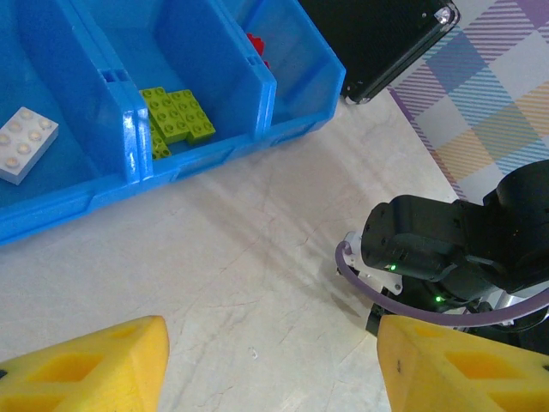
Looking at this photo, what's the depth of the point at column 141, row 30?
Answer: about 16.8in
Checking: how far is the green legos seen at column 176, row 116 from my camera right now?
Answer: about 15.0in
Where along the depth axis is the point at column 325, row 274, counting from the camera?
Answer: about 17.1in
Compute the norm of the vector from the point at column 31, row 233 to the green legos seen at column 176, row 116.
Answer: about 7.4in
Which is nearer in depth, the point at column 31, row 233 or the point at column 449, row 19?
Answer: the point at column 31, row 233
